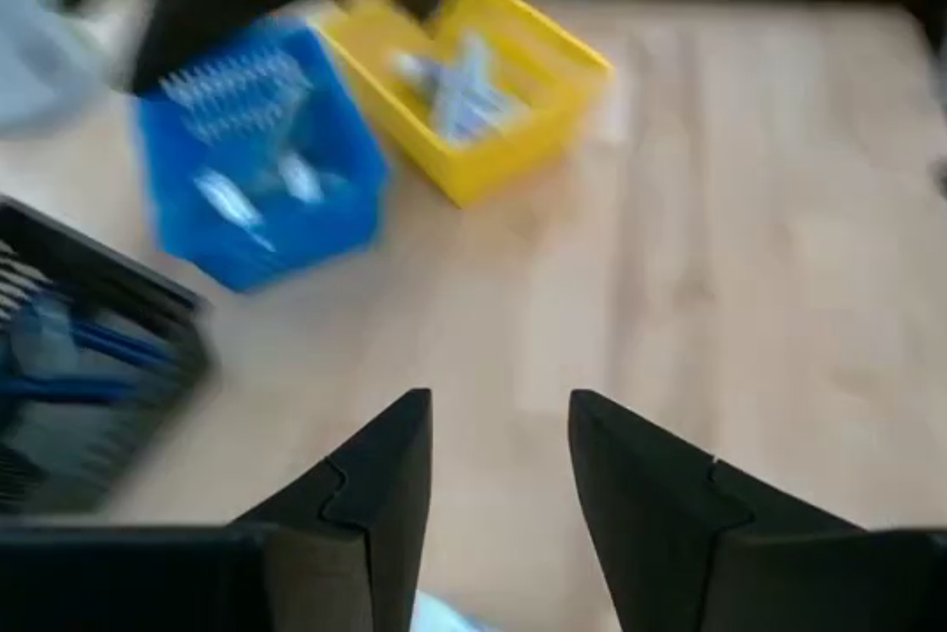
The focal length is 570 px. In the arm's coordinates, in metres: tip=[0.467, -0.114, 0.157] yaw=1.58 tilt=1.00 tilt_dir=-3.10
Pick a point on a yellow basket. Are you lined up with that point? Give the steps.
Yellow basket: at (555, 74)
Going straight down, the gripper lands at: (497, 593)
Gap right in the image ≈ 0.050 m
Gap up in the image ≈ 0.280 m
Image right, in the arm's axes = (cos(yaw), sin(yaw)) = (cos(1.58), sin(1.58)) = (-0.009, 1.000)
Image up, in the arm's axes = (-sin(yaw), cos(yaw)) = (-1.000, -0.009)
Move = gap right · image right + gap up · image up = 0.050 · (-0.009, 1.000) + 0.280 · (-1.000, -0.009) = (-0.280, 0.047) m
Goal = tip + move = (0.467, -0.114) + (-0.280, 0.047) = (0.187, -0.067) m
Length of the move = √((-0.280)² + 0.047²) = 0.284 m
Lined up (within 0.02 m)? 0.284 ≥ 0.02, so no
